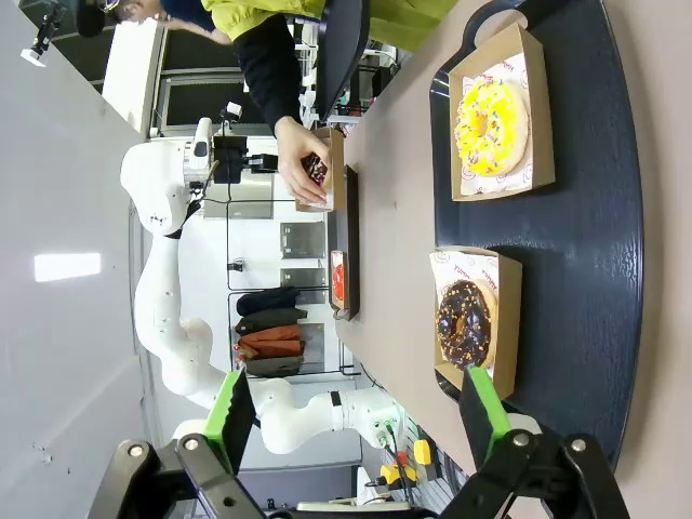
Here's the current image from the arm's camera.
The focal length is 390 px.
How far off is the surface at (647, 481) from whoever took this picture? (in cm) 17.9
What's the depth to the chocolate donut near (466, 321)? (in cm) 37.7
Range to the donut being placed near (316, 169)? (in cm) 68.7
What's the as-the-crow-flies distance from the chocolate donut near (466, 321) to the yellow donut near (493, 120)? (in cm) 19.4
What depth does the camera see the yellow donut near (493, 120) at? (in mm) 308
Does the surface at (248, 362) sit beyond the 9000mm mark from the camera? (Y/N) N.
